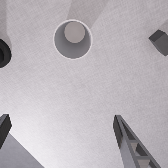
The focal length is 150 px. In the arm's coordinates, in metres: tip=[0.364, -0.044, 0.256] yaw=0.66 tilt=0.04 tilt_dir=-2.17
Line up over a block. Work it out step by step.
Block: at (162, 42)
Where the gripper would land: (77, 31)
Gap right in the image ≈ 0.218 m
Gap up in the image ≈ -0.013 m
Image right, in the arm's axes = (cos(yaw), sin(yaw)) = (cos(0.66), sin(0.66)) = (0.790, 0.613)
Image up, in the arm's axes = (-sin(yaw), cos(yaw)) = (-0.613, 0.790)
Move = gap right × image right + gap up × image up = 0.218 × (0.790, 0.613) + (-0.013) × (-0.613, 0.790) = (0.180, 0.123) m
Target = tip + move = (0.364, -0.044) + (0.180, 0.123) = (0.544, 0.079) m
Length of the move = √(0.180² + 0.123²) = 0.218 m
Already lined up (within 0.02 m)? 0.218 ≥ 0.02, so no
